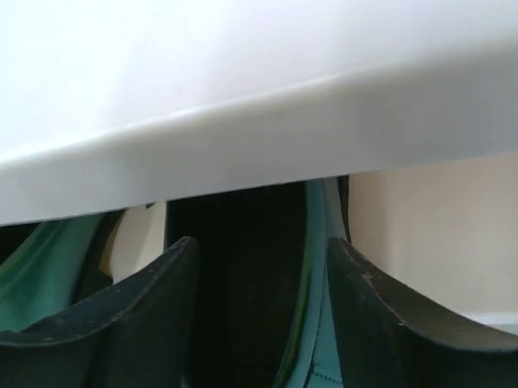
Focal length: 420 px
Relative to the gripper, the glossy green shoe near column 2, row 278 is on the left.
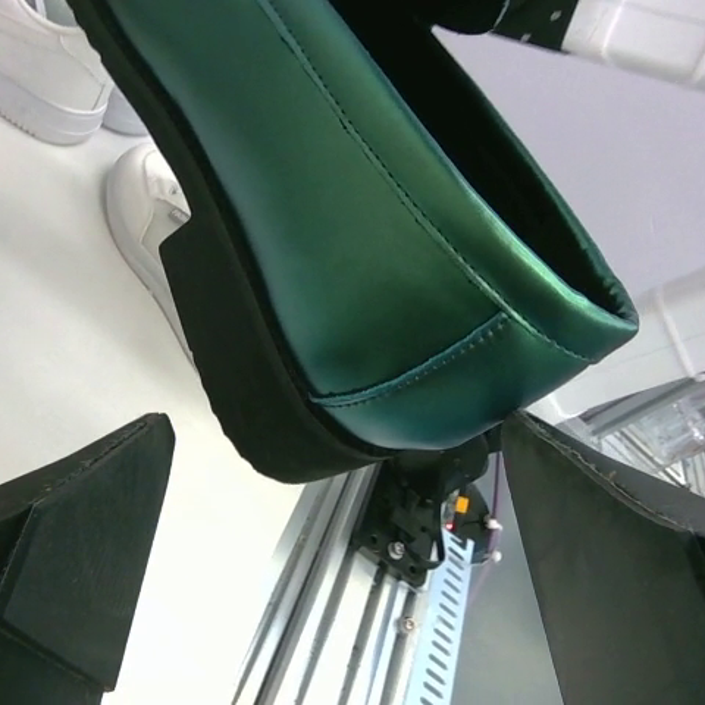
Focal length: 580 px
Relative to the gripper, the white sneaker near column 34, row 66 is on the left.
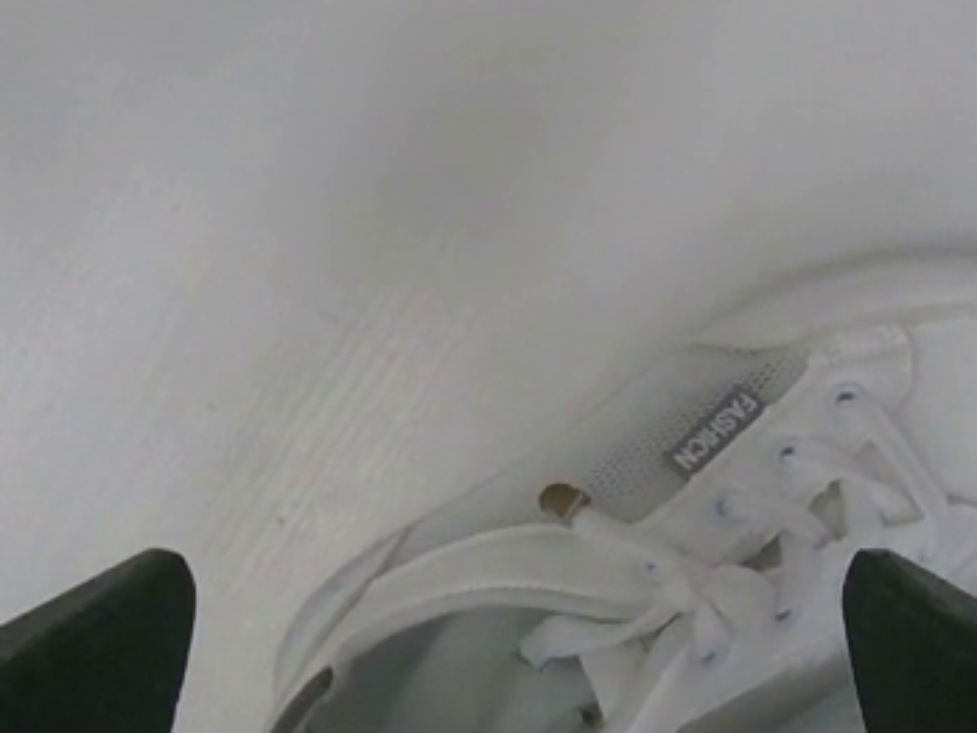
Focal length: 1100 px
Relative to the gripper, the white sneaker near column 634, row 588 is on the right.
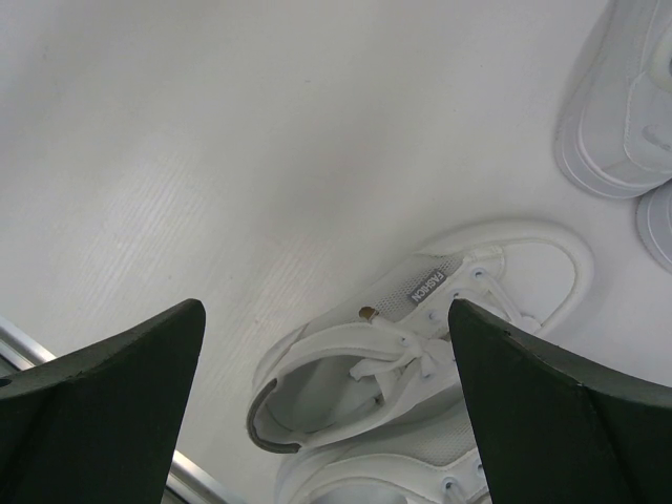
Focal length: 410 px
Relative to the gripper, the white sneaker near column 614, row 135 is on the right.
